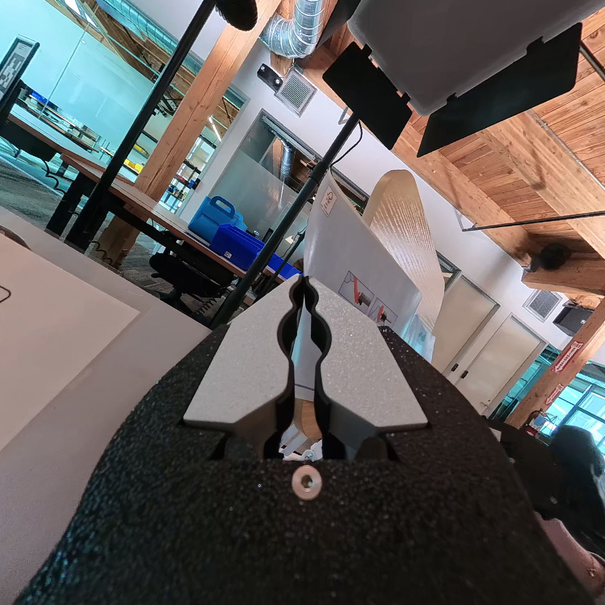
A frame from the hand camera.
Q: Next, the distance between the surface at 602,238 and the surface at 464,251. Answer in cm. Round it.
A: 145
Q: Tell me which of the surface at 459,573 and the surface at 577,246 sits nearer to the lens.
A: surface at 459,573
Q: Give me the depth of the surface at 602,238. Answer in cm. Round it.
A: 280
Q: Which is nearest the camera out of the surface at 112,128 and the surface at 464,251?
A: surface at 112,128
